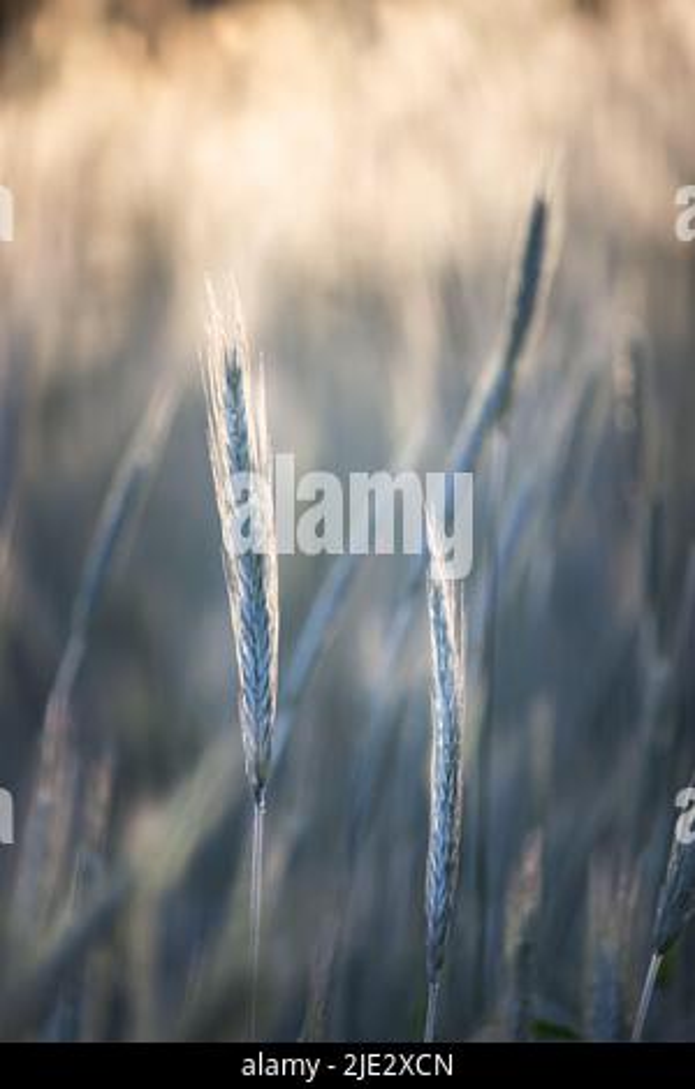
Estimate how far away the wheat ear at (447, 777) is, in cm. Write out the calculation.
Opposite edges: (438, 521), (431, 1039)
Physical size ≈ 10.1 cm
Size in the image = √((438 − 431)² + (1039 − 521)²) = 518 px
Focal length ≈ 4230 px
Depth = focal length × physical size / size in the image = 4230 × 10.1 / 518 = 82.5 cm
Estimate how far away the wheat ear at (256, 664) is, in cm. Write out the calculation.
Opposite edges: (209, 284), (256, 969)
Physical size ≈ 13.3 cm
Size in the image = √((256 − 209)² + (969 − 284)²) = 687 px
Depth = focal length × physical size / size in the image = 4230 × 13.3 / 687 = 81.9 cm
